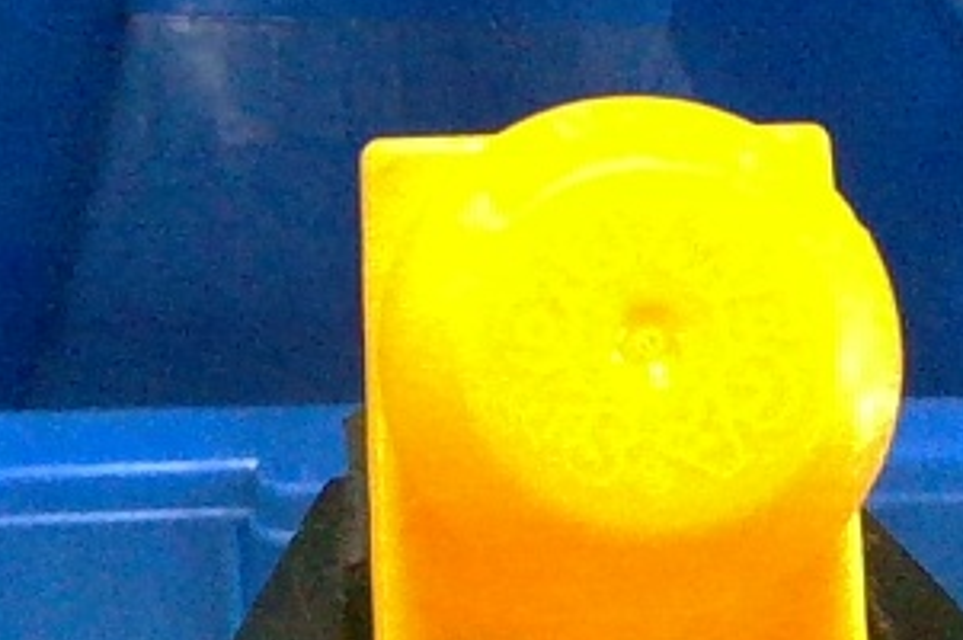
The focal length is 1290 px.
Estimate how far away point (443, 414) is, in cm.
6.6
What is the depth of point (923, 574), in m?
0.08
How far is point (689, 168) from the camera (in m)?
0.07
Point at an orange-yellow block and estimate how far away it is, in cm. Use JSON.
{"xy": [635, 328], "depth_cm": 6.5}
